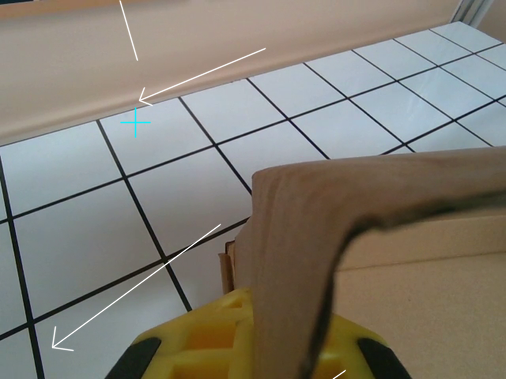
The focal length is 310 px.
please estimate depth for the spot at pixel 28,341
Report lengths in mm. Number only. 211
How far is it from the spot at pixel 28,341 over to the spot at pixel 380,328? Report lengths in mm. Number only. 239
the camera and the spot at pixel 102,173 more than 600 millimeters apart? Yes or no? No.
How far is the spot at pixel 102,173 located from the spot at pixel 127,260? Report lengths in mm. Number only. 102
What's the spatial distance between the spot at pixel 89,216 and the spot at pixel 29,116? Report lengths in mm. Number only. 161
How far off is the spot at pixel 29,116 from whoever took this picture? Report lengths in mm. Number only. 342
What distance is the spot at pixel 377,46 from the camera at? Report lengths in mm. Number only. 518
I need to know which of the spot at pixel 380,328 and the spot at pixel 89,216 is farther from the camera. spot at pixel 89,216
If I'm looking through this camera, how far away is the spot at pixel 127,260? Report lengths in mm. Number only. 253
